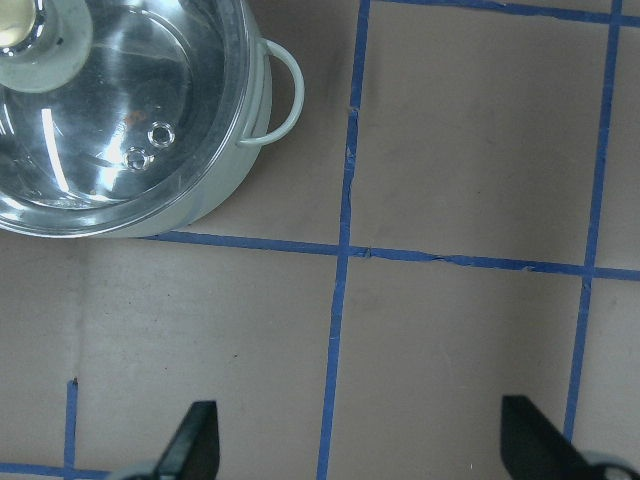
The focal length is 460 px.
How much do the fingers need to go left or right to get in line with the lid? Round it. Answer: 6 in to the left
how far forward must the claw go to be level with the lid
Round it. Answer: 8 in
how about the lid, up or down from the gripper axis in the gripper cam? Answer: up
